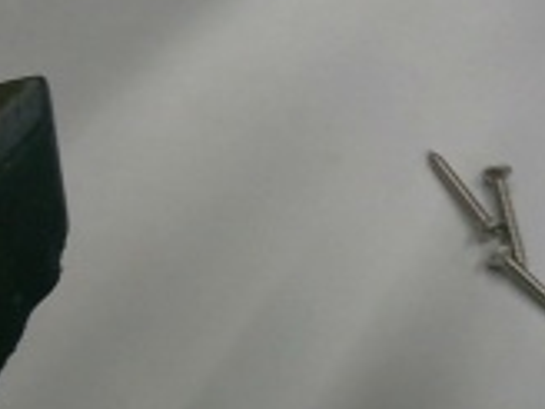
I'm checking: the spot at pixel (14, 384) further than 30 cm from the camera? Answer yes or no.

No

If I drew a straight line from the spot at pixel (4, 201) to the spot at pixel (367, 380), how long would it be?

About 7.8 cm

Length of the straight line joining the spot at pixel (8, 41) and the spot at pixel (300, 387)?

About 10.5 cm

How far away does the spot at pixel (8, 41) sit from the point where this was shot?

About 17.1 cm

Distance from camera to the spot at pixel (367, 380): does it exceed 20 cm? Answer yes or no.

No

What's the camera depth reading for the spot at pixel (194, 297)?

About 14.1 cm

